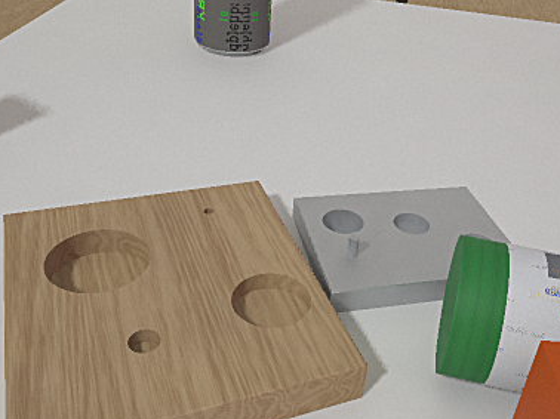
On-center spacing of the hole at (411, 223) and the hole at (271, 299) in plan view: 82 mm
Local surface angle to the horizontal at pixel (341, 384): 90 deg
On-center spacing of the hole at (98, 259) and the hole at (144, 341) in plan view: 45 mm
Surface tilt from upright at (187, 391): 90 deg
